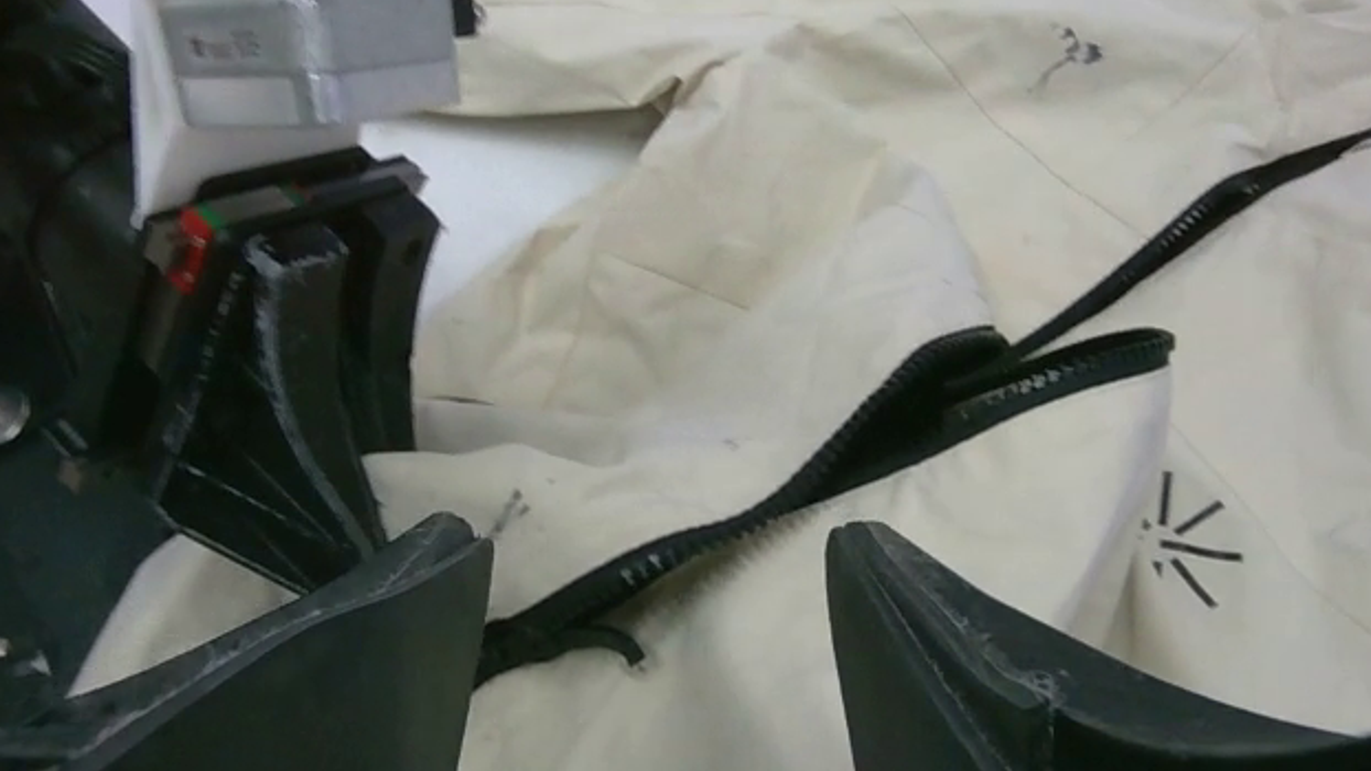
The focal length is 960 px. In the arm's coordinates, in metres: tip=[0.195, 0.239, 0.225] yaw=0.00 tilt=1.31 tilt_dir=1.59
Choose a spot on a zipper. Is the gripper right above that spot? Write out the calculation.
Zipper: pixel (909, 413)
Where the gripper would land: (688, 646)
Offset right in the picture: about 0.060 m
Offset up in the picture: about 0.065 m
Picture right, in the arm's axes = (cos(yaw), sin(yaw)) = (cos(0.00), sin(0.00)) = (1.000, 0.000)
Picture up, in the arm's axes = (-sin(yaw), cos(yaw)) = (0.000, 1.000)
Move = offset right * picture right + offset up * picture up = 0.060 * (1.000, 0.000) + 0.065 * (0.000, 1.000) = (0.060, 0.065) m
Goal = tip + move = (0.195, 0.239) + (0.060, 0.065) = (0.255, 0.304) m
Distance to move = sqrt(0.060^2 + 0.065^2) = 0.088 m
Lined up (within 0.02 m)? 0.088 >= 0.02, so no
